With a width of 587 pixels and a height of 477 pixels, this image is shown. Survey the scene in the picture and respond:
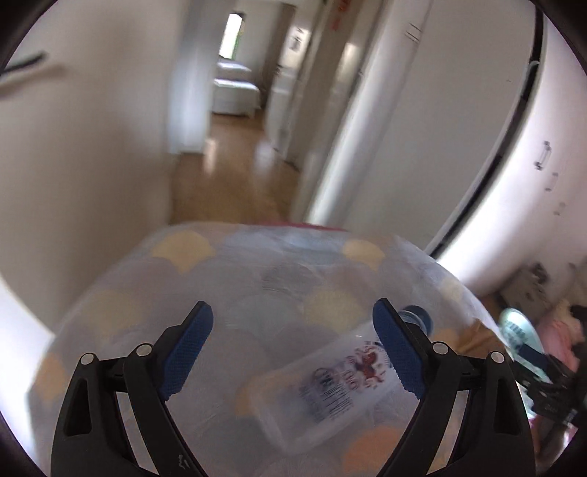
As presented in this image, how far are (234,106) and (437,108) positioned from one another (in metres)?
3.12

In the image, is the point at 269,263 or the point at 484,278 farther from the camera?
the point at 484,278

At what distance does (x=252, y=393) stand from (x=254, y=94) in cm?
362.1

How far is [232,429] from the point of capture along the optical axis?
0.11m

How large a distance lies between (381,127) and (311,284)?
963 millimetres

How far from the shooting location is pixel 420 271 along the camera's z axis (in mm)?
266

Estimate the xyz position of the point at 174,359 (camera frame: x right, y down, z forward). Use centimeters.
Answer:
(-4.3, 4.2, 6.5)

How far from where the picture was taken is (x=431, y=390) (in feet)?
0.15

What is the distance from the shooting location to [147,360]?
0.06m

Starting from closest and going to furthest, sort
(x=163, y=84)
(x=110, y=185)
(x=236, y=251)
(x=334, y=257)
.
(x=236, y=251)
(x=334, y=257)
(x=110, y=185)
(x=163, y=84)

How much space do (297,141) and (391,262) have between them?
2.04 meters

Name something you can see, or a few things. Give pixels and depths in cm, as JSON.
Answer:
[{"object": "bottle", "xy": [330, 389], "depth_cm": 14.9}]

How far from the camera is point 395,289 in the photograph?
237 millimetres

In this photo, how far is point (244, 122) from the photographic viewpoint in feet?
9.56

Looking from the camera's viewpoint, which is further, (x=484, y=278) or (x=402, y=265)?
(x=484, y=278)

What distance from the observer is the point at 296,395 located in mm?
140

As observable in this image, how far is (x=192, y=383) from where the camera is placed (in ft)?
0.42

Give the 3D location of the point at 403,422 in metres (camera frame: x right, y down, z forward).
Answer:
(0.097, 0.158, 0.133)
